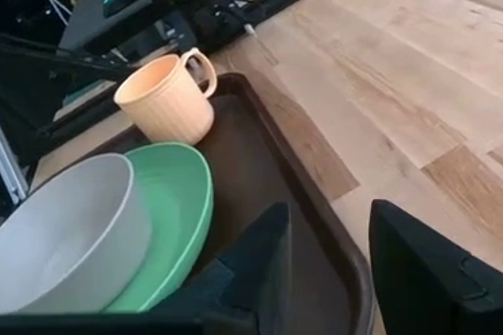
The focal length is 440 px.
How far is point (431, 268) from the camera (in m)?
0.068
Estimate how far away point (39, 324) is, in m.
0.034
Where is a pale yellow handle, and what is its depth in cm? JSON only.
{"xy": [192, 53], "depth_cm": 55.1}
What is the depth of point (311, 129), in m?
0.443
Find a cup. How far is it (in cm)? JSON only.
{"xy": [160, 97], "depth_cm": 47.4}
